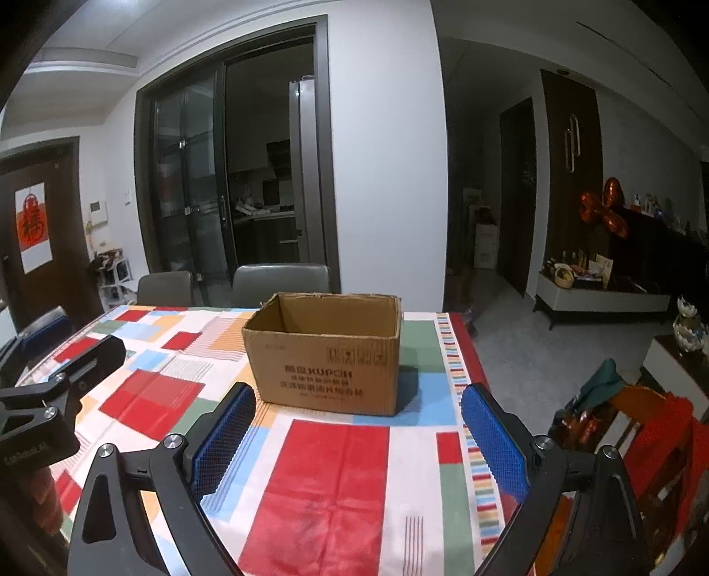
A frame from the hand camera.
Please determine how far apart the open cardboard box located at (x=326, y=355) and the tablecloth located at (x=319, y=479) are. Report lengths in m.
0.17 m

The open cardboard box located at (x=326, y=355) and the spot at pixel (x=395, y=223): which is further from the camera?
The spot at pixel (x=395, y=223)

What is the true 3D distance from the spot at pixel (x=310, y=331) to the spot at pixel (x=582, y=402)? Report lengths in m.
0.56 m

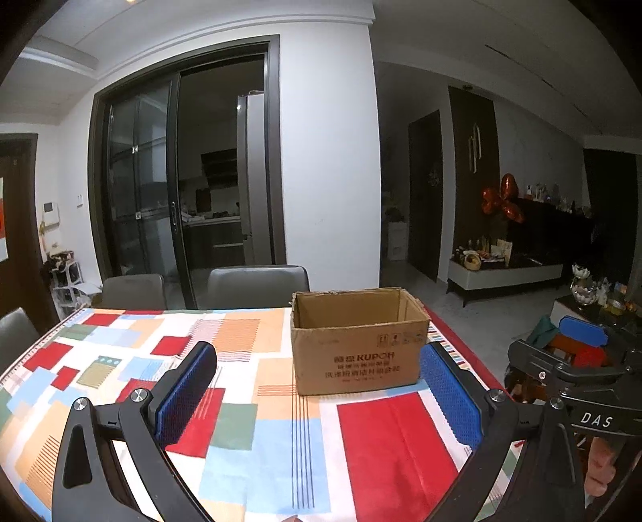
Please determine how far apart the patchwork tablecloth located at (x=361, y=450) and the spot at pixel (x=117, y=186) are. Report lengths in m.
2.10 m

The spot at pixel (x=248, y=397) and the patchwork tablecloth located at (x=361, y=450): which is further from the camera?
The spot at pixel (x=248, y=397)

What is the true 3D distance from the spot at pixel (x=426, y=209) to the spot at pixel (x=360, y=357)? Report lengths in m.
2.98 m

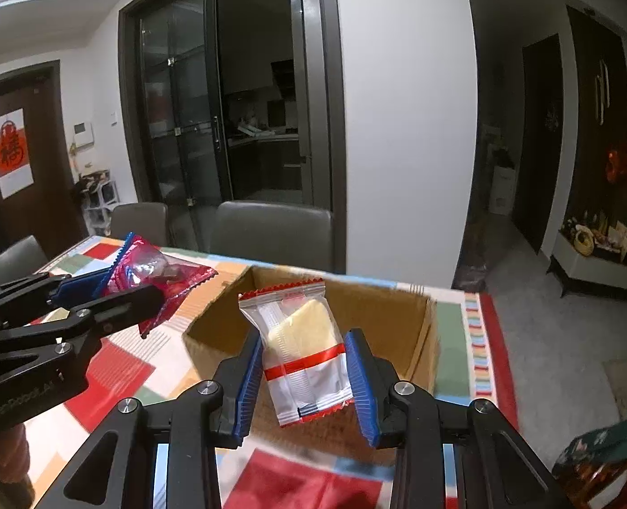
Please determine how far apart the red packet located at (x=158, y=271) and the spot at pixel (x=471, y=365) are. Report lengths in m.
0.43 m

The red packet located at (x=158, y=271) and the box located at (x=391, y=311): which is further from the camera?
The box

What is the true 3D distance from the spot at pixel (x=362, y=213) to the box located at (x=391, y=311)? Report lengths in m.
1.07 m

